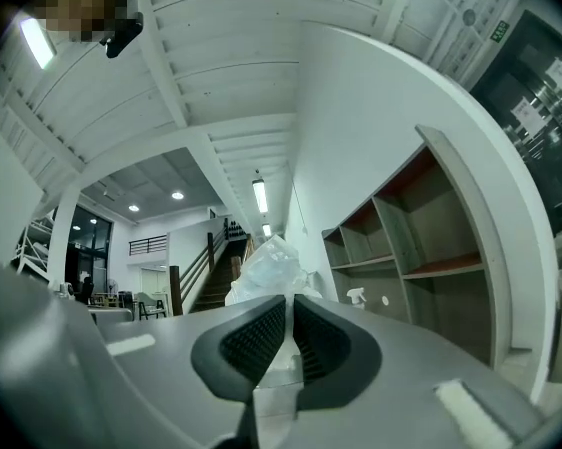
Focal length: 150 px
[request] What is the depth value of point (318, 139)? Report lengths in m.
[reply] about 1.089 meters
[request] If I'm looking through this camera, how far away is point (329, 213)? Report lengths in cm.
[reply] about 118.1 centimeters
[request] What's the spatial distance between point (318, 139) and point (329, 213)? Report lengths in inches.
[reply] about 23.9 inches
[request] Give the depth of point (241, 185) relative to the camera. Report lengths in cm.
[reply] about 287.5 centimeters
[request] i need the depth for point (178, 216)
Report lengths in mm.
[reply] about 6682 millimeters
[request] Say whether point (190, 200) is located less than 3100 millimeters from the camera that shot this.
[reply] no
